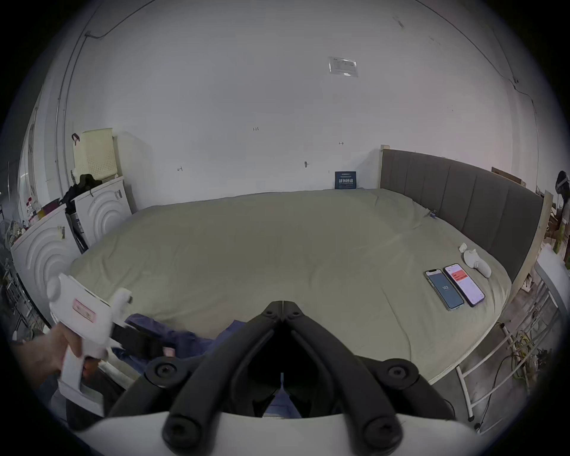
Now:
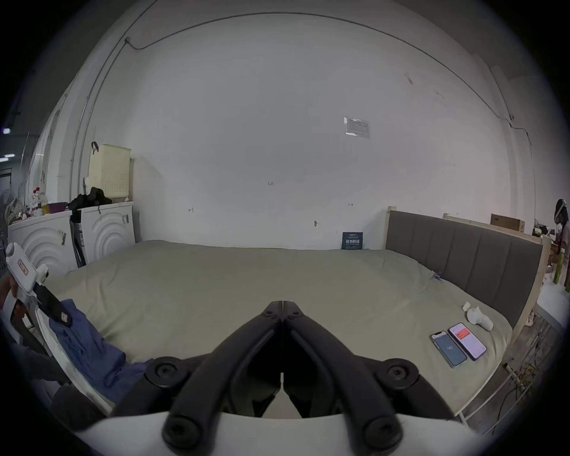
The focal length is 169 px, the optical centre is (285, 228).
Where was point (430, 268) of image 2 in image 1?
[424, 206]
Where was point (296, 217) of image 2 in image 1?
[285, 159]
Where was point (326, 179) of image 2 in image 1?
[313, 119]
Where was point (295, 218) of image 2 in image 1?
[284, 161]
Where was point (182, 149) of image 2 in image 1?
[162, 113]
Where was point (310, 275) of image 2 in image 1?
[300, 213]
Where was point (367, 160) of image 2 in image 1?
[355, 98]
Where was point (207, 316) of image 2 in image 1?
[199, 261]
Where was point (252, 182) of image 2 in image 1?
[236, 131]
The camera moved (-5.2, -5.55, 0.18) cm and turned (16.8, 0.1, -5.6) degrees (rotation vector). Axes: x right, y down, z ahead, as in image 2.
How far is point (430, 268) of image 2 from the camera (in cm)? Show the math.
In image 1: (424, 206)
Lens distortion: too large to triangulate
Estimated depth ≈ 66.3 cm
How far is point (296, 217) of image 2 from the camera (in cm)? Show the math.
In image 1: (285, 159)
Lens distortion: small
Without the rotation = (285, 159) rotated by (-16.8, -0.1, 5.6) degrees = (289, 212)
Shift in x = 289 − 296 = -7 px, too small to triangulate
Estimated depth ≈ 124.3 cm
